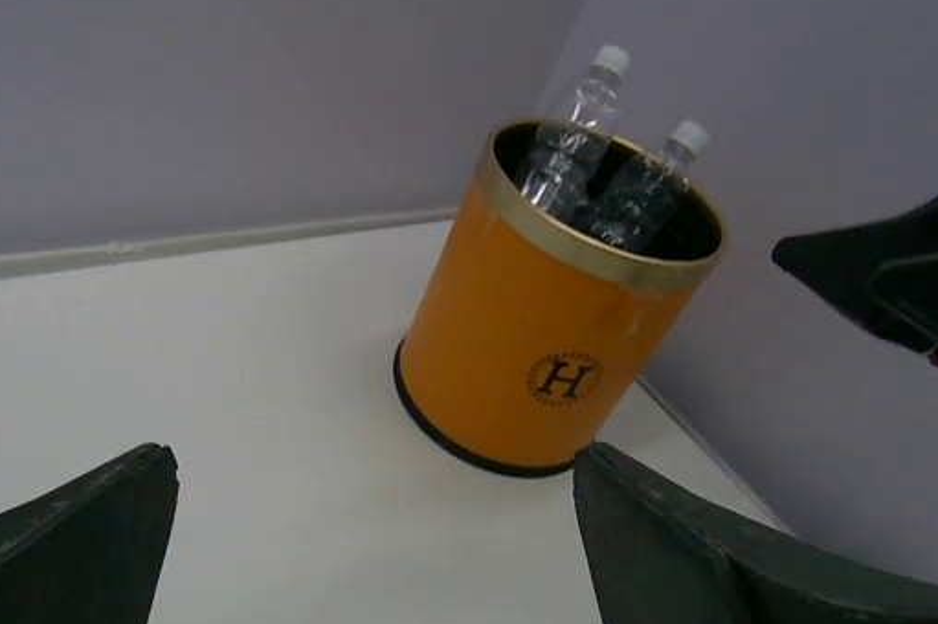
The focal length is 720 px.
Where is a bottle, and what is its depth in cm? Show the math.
Pixel: (564, 156)
Edges: (548, 115), (608, 142)
Apparent size = √((608 - 548)² + (142 - 115)²) = 66 px
True size ≈ 6.1 cm
Distance = focal length · true size / apparent size = 720 · 6.1 / 66 = 66.5 cm
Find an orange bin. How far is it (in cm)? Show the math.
Pixel: (538, 323)
Edges: (438, 263), (649, 355)
Apparent size = √((649 - 438)² + (355 - 263)²) = 230 px
True size ≈ 20.3 cm
Distance = focal length · true size / apparent size = 720 · 20.3 / 230 = 63.5 cm
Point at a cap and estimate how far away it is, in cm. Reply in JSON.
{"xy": [689, 134], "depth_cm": 63.7}
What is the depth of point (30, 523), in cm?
10.0
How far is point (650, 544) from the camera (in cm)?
10.7
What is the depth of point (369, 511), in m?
0.626
